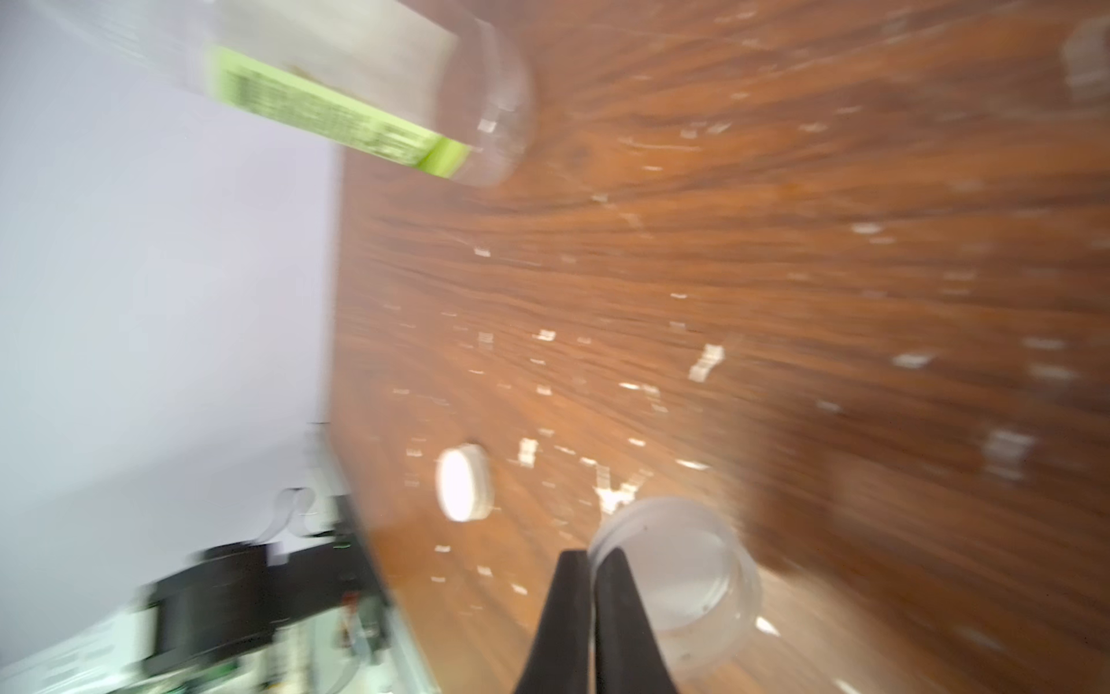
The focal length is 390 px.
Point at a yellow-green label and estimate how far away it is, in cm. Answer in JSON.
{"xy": [256, 88], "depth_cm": 14.6}
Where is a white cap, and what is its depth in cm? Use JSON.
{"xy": [464, 490], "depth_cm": 22.3}
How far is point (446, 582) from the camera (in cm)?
26.6
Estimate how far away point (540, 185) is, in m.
0.196
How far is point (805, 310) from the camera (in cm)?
10.5
